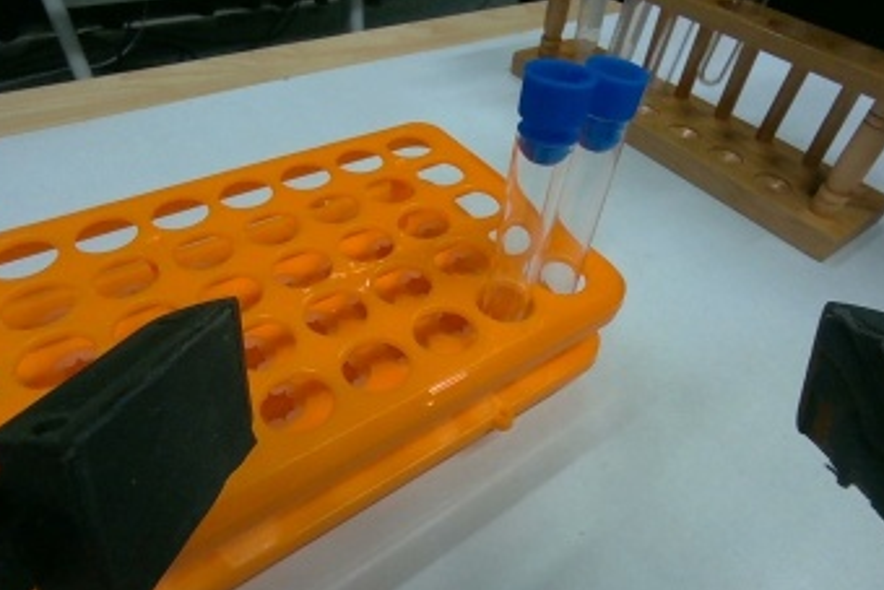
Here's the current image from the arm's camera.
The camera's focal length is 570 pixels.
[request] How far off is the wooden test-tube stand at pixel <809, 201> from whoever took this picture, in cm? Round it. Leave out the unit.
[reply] 29
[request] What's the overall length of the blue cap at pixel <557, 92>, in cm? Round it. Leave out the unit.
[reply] 2
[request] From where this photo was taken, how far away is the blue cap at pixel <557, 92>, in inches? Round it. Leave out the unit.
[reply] 5
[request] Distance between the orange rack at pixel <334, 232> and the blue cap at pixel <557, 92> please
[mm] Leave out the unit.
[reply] 95
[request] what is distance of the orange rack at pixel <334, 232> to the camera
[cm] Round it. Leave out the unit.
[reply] 19
